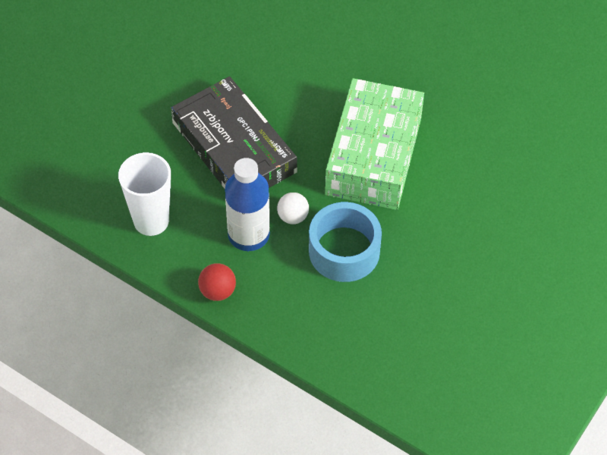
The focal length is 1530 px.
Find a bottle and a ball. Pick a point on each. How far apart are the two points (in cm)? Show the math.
Bottle: pixel (247, 206), depth: about 196.2 cm
Ball: pixel (217, 282), depth: about 197.5 cm
Offset in the image plane: about 10.6 cm
Depth offset = 197.5 - 196.2 = 1.3 cm
Distance = sqrt(offset in the image plane^2 + depth offset^2) = sqrt(10.6^2 + 1.3^2) = 10.7 cm
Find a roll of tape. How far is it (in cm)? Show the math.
Position in the image: (349, 220)
Edges: (345, 202), (345, 281)
Size in the image = 281 - 202 = 79 px
Actual size: about 10.6 cm
Distance from the camera = focal length * actual size / size in the image = 1530 * 10.6 / 79 = 205.3 cm
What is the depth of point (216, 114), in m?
2.127
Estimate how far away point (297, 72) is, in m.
2.218
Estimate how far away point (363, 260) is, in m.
1.995
